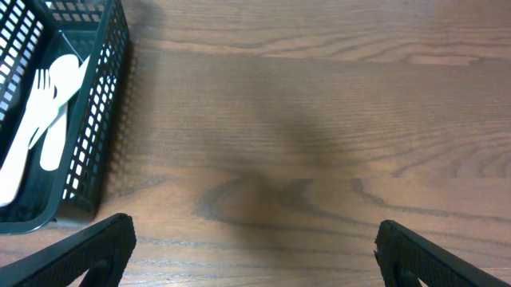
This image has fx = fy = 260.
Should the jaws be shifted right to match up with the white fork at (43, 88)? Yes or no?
No
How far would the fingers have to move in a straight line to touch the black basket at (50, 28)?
41.1 cm
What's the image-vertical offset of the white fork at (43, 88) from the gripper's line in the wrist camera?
Up 0.4 cm
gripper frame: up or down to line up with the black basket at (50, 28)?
Up
